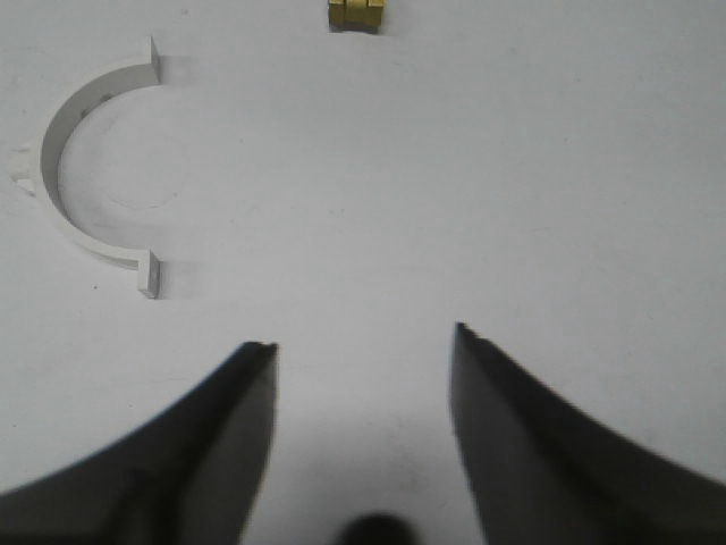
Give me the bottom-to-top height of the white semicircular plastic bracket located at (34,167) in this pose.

2.0 cm.

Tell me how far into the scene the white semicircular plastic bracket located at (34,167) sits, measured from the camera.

29.3 cm.

